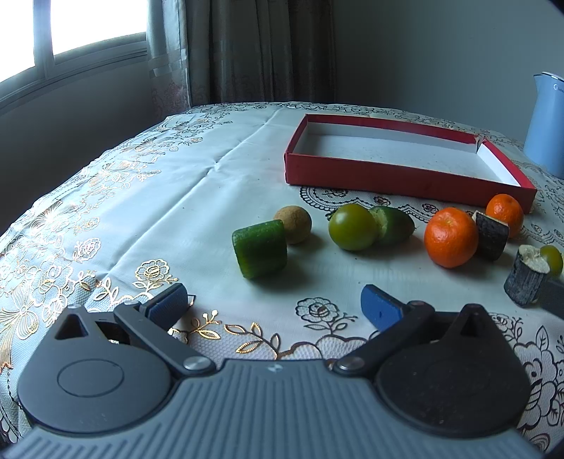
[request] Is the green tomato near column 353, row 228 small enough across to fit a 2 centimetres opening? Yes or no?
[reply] no
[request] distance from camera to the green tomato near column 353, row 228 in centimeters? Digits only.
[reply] 17.6
